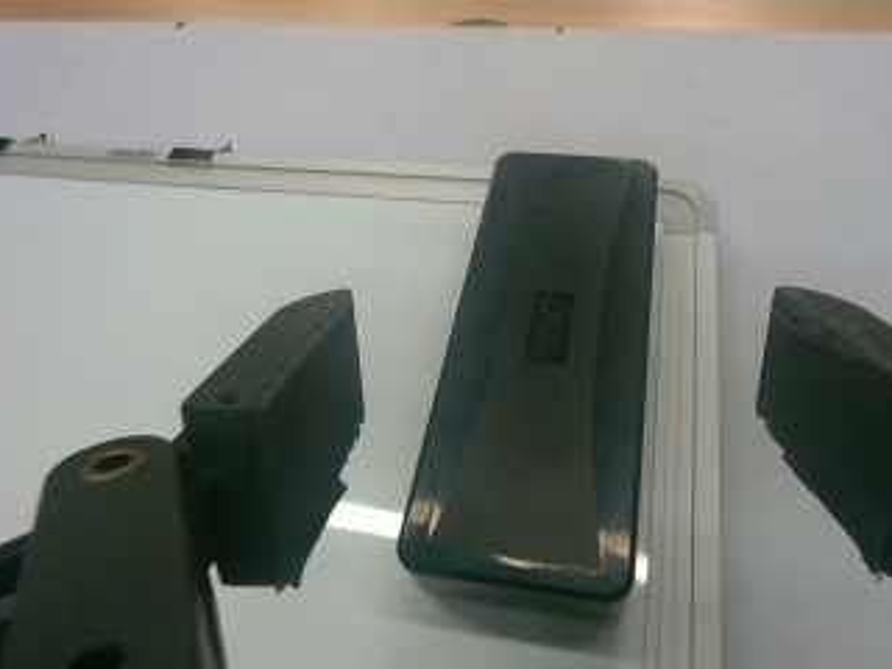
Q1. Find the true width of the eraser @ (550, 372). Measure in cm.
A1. Looks like 5.0 centimeters.

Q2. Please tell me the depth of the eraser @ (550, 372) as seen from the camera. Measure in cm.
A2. I'd estimate 14.8 centimeters.

